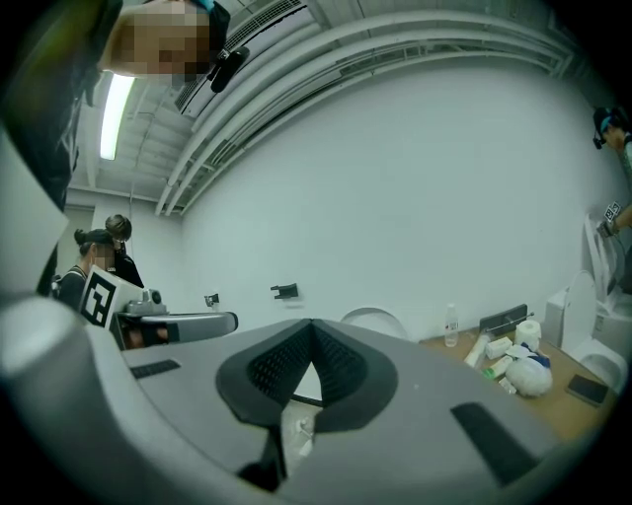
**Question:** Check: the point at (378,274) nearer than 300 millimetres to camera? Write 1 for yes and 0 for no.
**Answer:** 0

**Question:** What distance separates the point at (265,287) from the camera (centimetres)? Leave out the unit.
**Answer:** 116.4

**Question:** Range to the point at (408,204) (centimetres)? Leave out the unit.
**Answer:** 73.5

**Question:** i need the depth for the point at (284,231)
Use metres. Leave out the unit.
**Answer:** 1.097

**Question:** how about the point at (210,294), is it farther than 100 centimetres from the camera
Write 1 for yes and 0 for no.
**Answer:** 1

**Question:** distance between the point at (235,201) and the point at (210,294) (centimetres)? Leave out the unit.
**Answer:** 116.0

